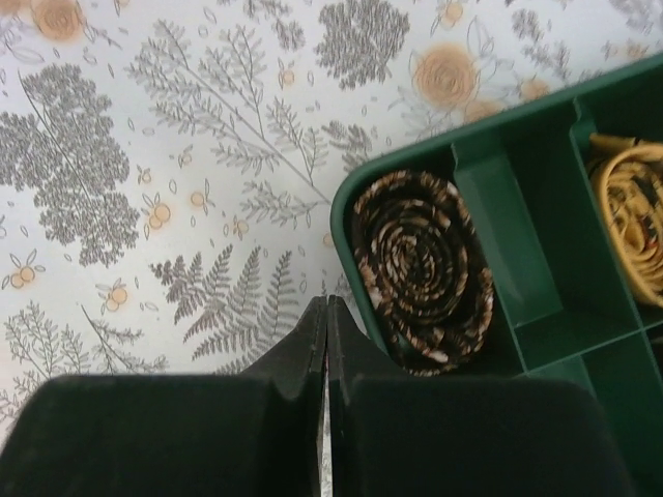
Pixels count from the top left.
The surface at 205,99 vs the surface at 335,350: is the first one nearer the camera?
(A) No
(B) Yes
Answer: A
Is the surface at 179,163 or is the surface at 488,133 the farther one from the camera?
(A) the surface at 488,133
(B) the surface at 179,163
Answer: B
Which has the lower depth value, the surface at 561,360 or the surface at 408,20?
(A) the surface at 561,360
(B) the surface at 408,20
Answer: A
